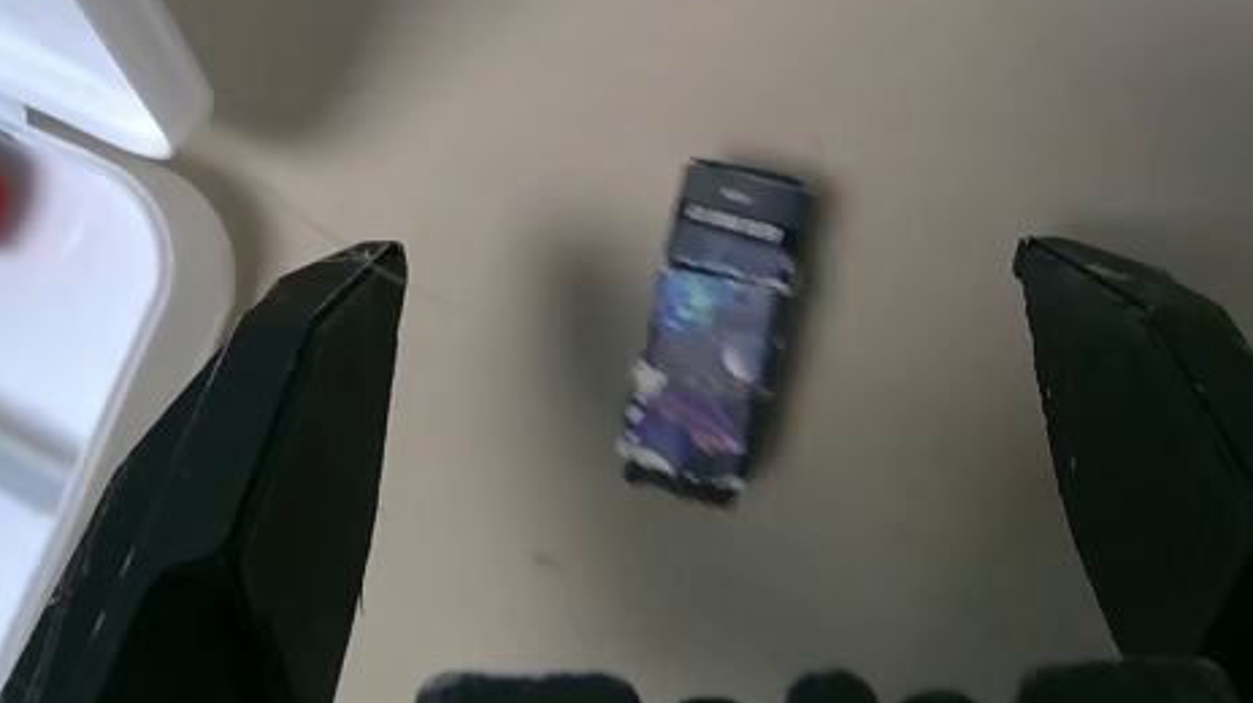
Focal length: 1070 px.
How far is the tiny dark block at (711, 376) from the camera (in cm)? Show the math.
Actual span ≈ 4.3 cm
Edges: (682, 496), (764, 168)
Span in pixels = √((764 - 682)² + (496 - 168)²) = 338 px
Distance = focal length × actual span / span in pixels = 1070 × 4.3 / 338 = 13.6 cm
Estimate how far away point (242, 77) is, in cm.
16.5
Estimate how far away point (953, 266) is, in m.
0.145
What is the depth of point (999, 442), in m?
0.142
